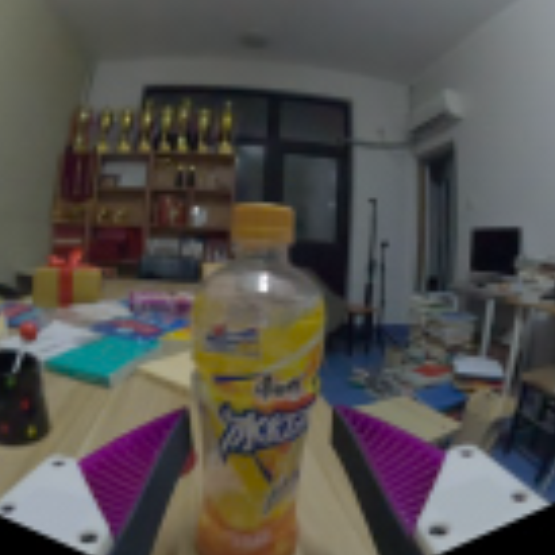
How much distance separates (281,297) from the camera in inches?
5.79

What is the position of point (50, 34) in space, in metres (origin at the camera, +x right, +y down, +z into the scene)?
(-1.958, -2.131, 2.019)

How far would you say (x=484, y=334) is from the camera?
6.952 ft

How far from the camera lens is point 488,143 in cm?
240.3

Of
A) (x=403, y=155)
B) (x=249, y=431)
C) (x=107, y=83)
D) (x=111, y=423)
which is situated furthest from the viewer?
(x=403, y=155)

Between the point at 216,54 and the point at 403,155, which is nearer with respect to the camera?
the point at 216,54

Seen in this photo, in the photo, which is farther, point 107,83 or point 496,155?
point 107,83

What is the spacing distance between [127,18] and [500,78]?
3275 millimetres

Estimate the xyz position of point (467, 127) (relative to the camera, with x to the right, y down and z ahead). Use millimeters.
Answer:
(1743, -1349, 2671)

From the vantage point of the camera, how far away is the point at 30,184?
245.2cm

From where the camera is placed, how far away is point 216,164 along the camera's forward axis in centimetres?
332.9

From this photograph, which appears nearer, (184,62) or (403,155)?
(184,62)

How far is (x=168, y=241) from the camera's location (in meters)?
3.251

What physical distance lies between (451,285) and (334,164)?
1.794 m

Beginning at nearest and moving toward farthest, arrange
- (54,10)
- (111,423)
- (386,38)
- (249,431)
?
(249,431) < (111,423) < (54,10) < (386,38)

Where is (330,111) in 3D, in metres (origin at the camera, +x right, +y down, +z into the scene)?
(0.607, -1.866, 3.665)

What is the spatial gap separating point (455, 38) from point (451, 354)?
285.2 centimetres

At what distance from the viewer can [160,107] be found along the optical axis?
3301mm

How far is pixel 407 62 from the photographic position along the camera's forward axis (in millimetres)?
3172

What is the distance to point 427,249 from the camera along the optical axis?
3880mm

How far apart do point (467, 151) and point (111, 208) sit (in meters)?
3.414

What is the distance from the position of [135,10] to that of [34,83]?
3.592ft

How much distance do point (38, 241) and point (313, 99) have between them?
10.604 ft
